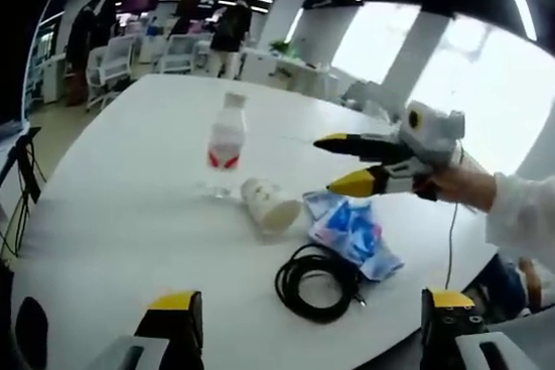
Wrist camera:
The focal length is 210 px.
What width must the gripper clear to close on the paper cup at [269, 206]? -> 6.3 centimetres
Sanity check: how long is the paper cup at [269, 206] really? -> 9.5 centimetres
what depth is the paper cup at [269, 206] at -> 29.3 centimetres
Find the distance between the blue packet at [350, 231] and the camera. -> 32.0 centimetres
